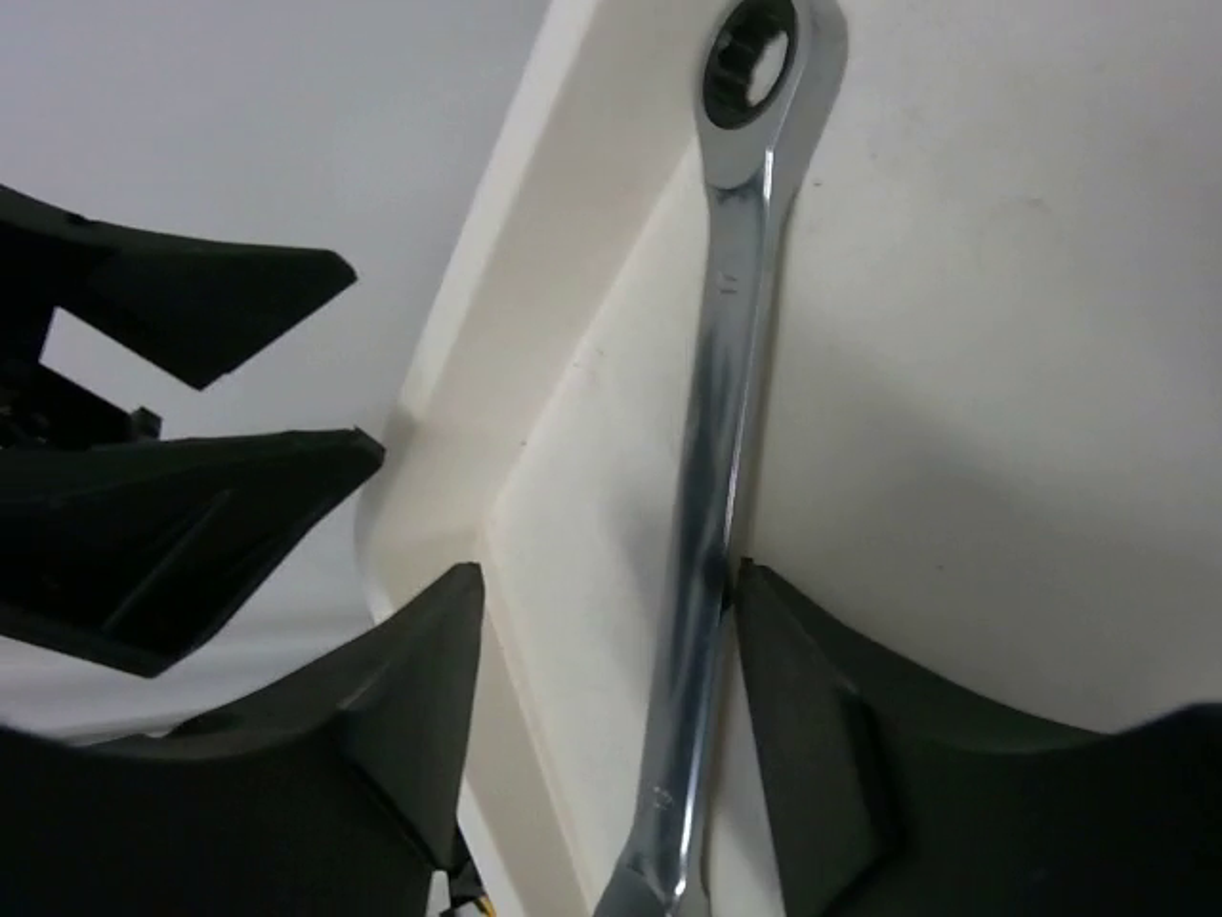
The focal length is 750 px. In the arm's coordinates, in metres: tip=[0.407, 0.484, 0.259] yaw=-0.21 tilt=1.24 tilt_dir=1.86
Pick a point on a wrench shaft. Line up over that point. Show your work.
Wrench shaft: at (716, 480)
Going straight down, the gripper lands at: (697, 575)
Error right in the image ≈ 0.005 m
Error up in the image ≈ 0.019 m
Image right, in the arm's axes = (cos(yaw), sin(yaw)) = (cos(-0.21), sin(-0.21)) = (0.978, -0.208)
Image up, in the arm's axes = (-sin(yaw), cos(yaw)) = (0.208, 0.978)
Move = error right × image right + error up × image up = 0.005 × (0.978, -0.208) + 0.019 × (0.208, 0.978) = (0.009, 0.018) m
Goal = tip + move = (0.407, 0.484) + (0.009, 0.018) = (0.416, 0.502) m
Length of the move = √(0.009² + 0.018²) = 0.02012 m
Lined up already (within 0.02 m)? 0.02012 ≥ 0.02, so no
